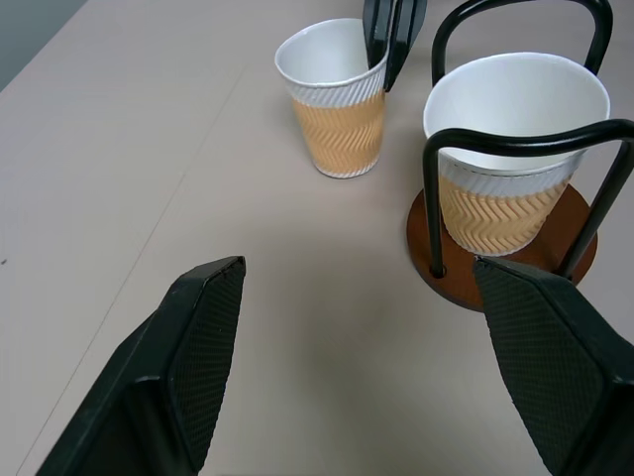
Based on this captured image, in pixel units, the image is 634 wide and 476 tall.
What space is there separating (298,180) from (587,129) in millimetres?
218

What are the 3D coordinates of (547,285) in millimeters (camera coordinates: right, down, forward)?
(44, 9, 74)

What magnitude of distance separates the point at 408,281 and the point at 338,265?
0.049 metres

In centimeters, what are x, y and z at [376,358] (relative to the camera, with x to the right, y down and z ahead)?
(3.5, 7.0, 22.8)

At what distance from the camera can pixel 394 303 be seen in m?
0.244

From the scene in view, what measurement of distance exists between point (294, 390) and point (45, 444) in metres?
0.178

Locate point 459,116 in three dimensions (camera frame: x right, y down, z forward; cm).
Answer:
(7.7, -6.6, 21.0)

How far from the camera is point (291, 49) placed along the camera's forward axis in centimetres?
26.3

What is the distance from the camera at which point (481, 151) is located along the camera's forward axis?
14.3 cm

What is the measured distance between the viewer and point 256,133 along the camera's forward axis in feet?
1.195

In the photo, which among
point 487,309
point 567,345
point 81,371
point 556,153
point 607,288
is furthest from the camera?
point 81,371

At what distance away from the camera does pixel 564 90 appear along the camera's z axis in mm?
188

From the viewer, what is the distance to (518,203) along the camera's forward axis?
0.600ft

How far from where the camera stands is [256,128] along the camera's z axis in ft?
1.209

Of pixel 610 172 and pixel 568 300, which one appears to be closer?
pixel 568 300

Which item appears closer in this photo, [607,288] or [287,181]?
[607,288]

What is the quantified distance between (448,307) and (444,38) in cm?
15.0

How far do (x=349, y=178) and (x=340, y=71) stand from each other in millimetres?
78

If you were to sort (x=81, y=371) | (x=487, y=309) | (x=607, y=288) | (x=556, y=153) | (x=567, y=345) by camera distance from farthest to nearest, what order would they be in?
1. (x=81, y=371)
2. (x=607, y=288)
3. (x=556, y=153)
4. (x=487, y=309)
5. (x=567, y=345)

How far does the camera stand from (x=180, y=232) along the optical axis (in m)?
0.325

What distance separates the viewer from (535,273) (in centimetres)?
8.1

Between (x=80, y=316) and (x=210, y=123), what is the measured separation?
0.213 meters

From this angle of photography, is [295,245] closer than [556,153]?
No
